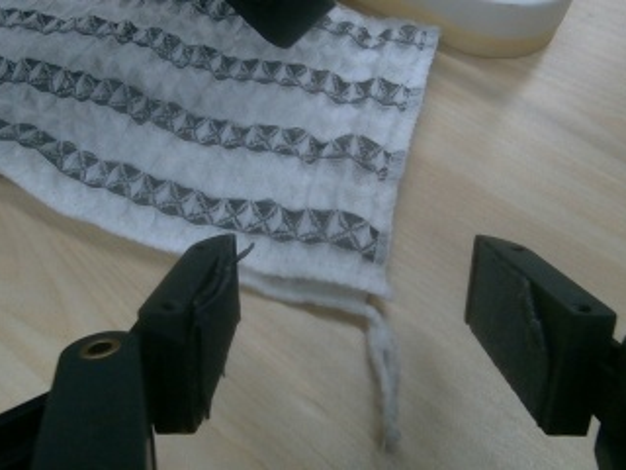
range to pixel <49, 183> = 6 inches
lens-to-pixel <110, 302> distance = 5 inches
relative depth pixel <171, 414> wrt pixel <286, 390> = -2 inches
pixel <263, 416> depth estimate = 5 inches
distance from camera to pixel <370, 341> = 5 inches
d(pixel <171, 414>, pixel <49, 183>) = 5 inches
